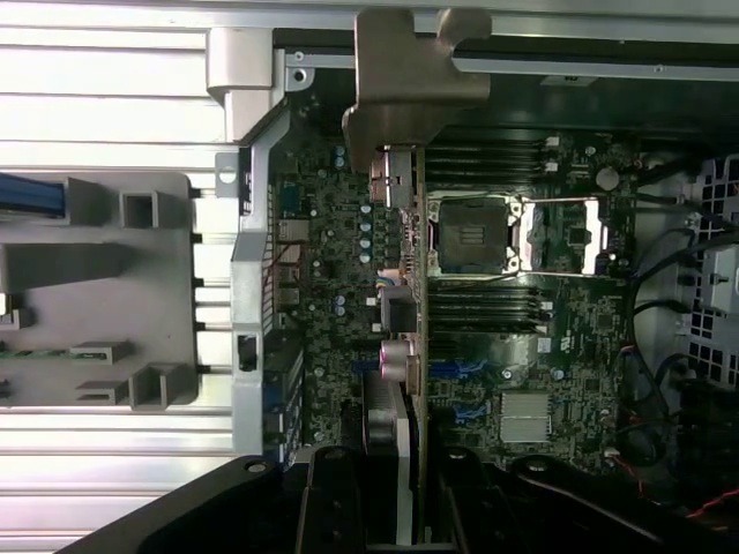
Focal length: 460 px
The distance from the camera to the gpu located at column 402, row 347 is 0.137 meters.
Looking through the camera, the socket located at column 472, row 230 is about 0.385 meters away.
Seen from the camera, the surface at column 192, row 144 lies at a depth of 0.396 meters.
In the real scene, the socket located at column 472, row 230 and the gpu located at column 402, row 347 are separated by 0.268 meters, point to point.
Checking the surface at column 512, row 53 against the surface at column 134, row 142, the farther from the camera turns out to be the surface at column 134, row 142.
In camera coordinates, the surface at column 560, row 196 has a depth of 0.386 meters.
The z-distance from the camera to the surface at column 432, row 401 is 0.400 meters.
